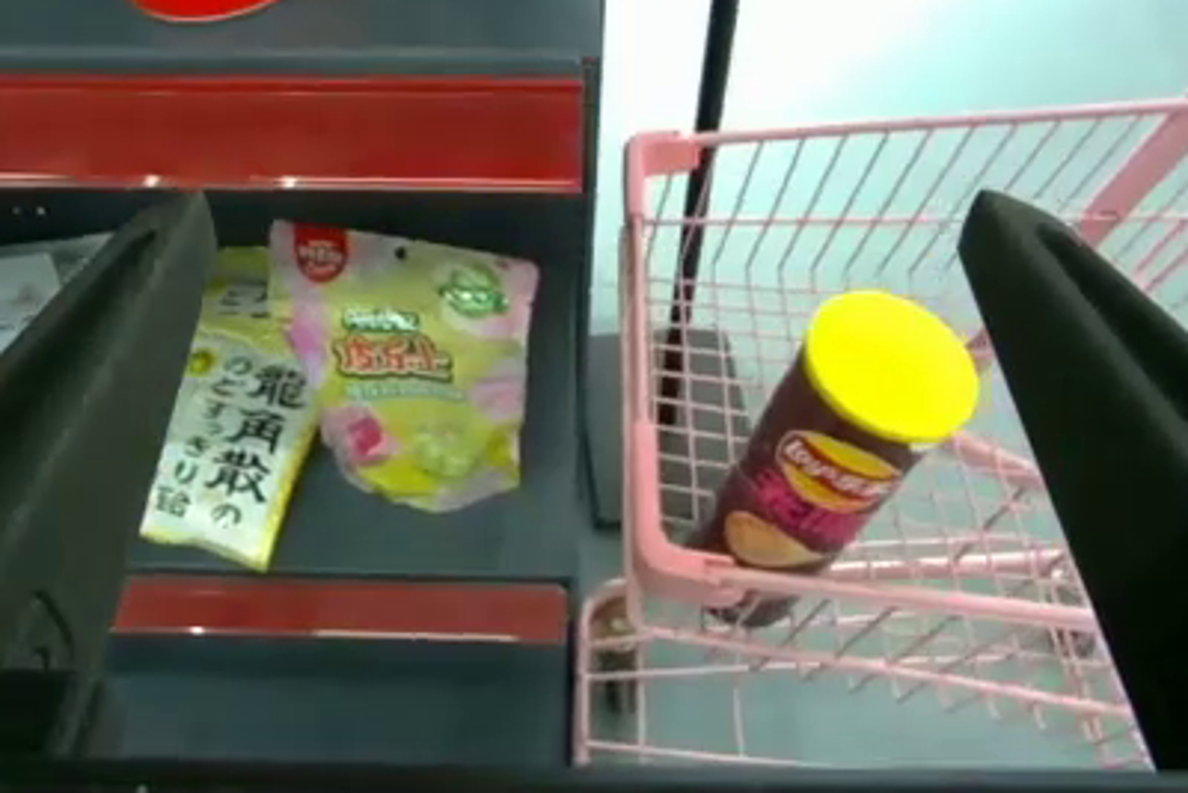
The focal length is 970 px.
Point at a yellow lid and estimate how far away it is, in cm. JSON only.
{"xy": [889, 363], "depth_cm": 38.4}
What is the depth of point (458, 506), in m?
0.684
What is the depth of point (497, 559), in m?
0.661
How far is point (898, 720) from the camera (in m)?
1.029
